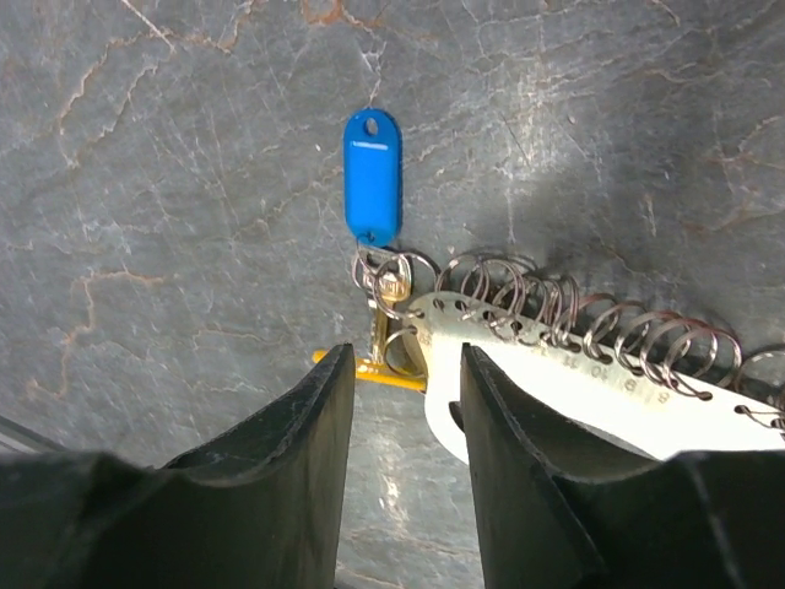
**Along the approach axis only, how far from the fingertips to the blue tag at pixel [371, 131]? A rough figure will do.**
The blue tag at pixel [371, 131]: 0.08 m.

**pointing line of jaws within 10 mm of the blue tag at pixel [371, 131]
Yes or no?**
no

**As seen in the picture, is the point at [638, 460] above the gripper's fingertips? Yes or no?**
No.

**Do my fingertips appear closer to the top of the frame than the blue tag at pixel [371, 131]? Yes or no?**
No.

